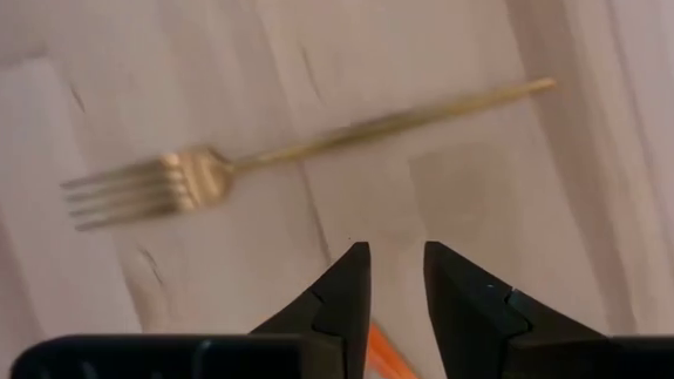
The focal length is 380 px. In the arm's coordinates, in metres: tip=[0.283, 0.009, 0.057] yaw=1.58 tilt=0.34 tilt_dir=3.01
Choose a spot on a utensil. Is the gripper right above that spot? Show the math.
Utensil: at (179, 182)
Where the gripper would land: (380, 226)
Gap right in the image ≈ -0.091 m
Gap up in the image ≈ 0.020 m
Image right, in the arm's axes = (cos(yaw), sin(yaw)) = (cos(1.58), sin(1.58)) = (-0.009, 1.000)
Image up, in the arm's axes = (-sin(yaw), cos(yaw)) = (-1.000, -0.009)
Move = gap right * image right + gap up * image up = -0.091 * (-0.009, 1.000) + 0.020 * (-1.000, -0.009) = (-0.019, -0.091) m
Goal = tip + move = (0.283, 0.009) + (-0.019, -0.091) = (0.264, -0.082) m
Distance to move = sqrt((-0.019)^2 + (-0.091)^2) = 0.093 m
Lined up (within 0.02 m)? 0.093 >= 0.02, so no
